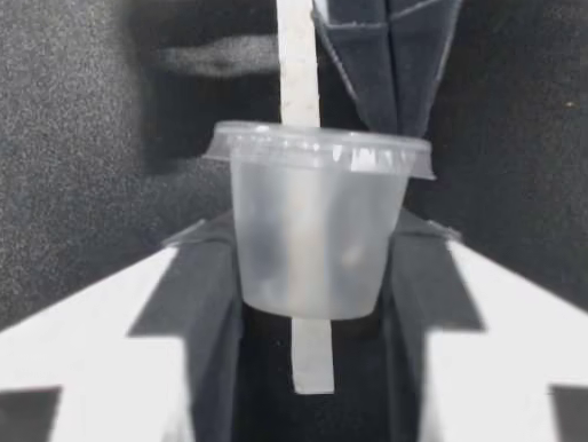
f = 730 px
### Distance of the spot at pixel (545, 215) relative to the spot at pixel (459, 132)? (Unit: m)
0.026m

### Where along the depth axis is the spot at pixel (71, 230), counting from the camera? (Unit: m)
0.165m

### What's the z-distance of the spot at pixel (473, 102) from the camera? (Unit: m)
0.165m

### I want to know how far the spot at pixel (487, 118) is from the camera. (Unit: m)
0.163m

### What's the depth to the spot at pixel (88, 48)? (Unit: m)
0.178m

### If I'm looking through this camera, how far away is the spot at pixel (489, 93)? (Unit: m)
0.165m

### Along the viewing direction, how far away is the spot at pixel (459, 132)? (Unit: m)
0.163m

### Estimate depth: the spot at pixel (545, 215). (Unit: m)
0.157m

